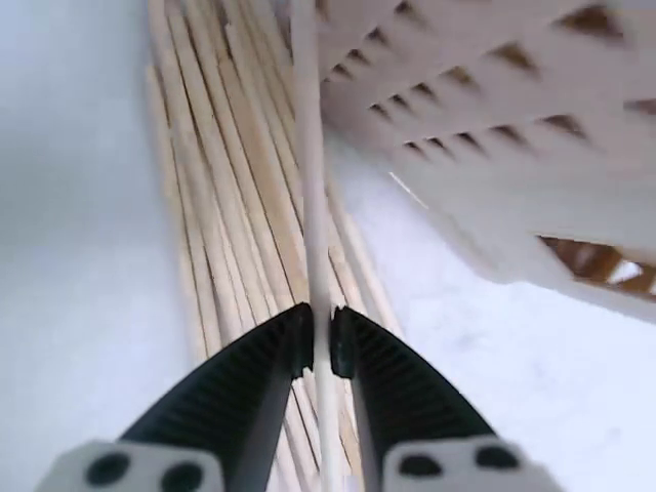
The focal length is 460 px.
Q: Please tell me whether the single stick @ (309, 154) or point (379, 208) is farther from the camera.
A: point (379, 208)
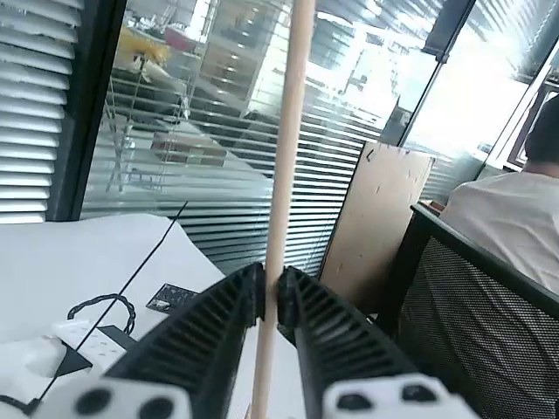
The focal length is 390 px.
Q: Please tell me whether point (200, 85) or point (350, 175) is farther from the camera.
A: point (350, 175)
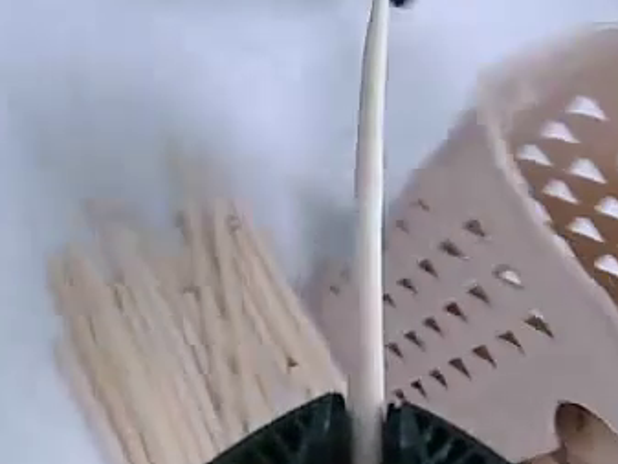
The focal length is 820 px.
Q: Please tell me whether the cream slotted plastic basket @ (481, 307) or point (116, 209) is farther from the camera.
A: point (116, 209)
